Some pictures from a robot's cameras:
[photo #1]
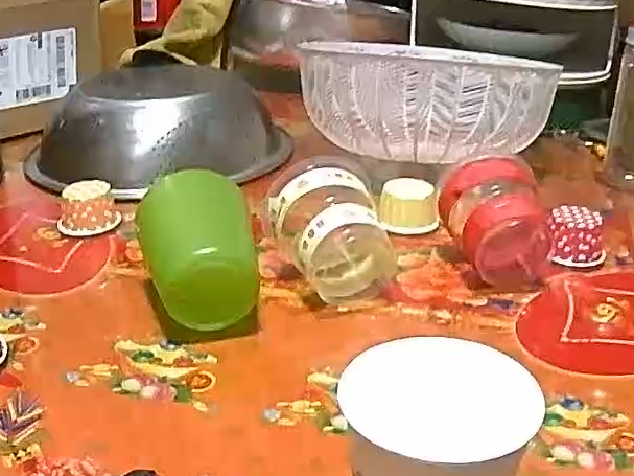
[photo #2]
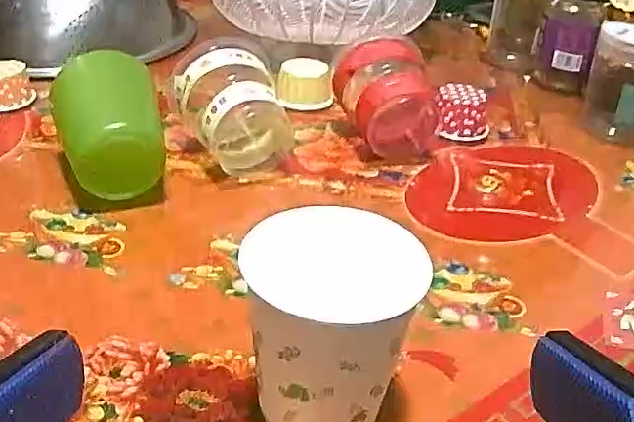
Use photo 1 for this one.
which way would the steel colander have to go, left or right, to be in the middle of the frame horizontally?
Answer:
right
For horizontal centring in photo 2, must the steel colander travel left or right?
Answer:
right
